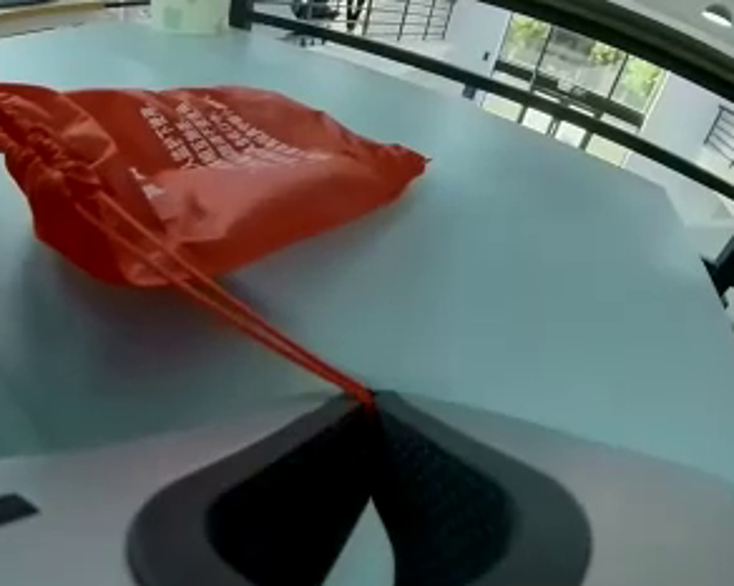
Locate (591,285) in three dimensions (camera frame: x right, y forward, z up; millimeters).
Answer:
(190, 294, 0)

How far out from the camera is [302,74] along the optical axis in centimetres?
54.4

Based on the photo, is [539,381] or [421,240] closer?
[539,381]

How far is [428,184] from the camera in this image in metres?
0.355

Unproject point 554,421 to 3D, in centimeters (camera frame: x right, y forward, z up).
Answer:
(10.2, 19.9, -7.5)

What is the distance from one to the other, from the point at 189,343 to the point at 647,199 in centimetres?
60.6

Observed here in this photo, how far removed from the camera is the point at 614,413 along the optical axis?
8.19 inches

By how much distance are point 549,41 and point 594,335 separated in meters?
6.619

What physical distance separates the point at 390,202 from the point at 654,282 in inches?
10.66

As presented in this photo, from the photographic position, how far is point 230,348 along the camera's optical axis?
193mm

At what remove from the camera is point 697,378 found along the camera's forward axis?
237 mm

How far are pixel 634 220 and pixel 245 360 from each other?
468mm

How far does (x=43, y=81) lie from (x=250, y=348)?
1.603 ft

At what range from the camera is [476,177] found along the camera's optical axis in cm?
39.2

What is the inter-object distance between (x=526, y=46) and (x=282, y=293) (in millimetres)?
6779

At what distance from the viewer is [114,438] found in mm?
147

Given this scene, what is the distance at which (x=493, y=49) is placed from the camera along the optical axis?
5263 mm

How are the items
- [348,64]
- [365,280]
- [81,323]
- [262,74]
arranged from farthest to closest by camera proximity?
1. [348,64]
2. [262,74]
3. [365,280]
4. [81,323]

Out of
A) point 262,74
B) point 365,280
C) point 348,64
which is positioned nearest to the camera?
point 365,280

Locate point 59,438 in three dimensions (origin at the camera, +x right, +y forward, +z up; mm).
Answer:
(-131, 139, -69)

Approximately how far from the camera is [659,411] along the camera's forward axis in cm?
21.3

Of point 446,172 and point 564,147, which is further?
point 564,147

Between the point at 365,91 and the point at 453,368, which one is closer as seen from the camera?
the point at 453,368
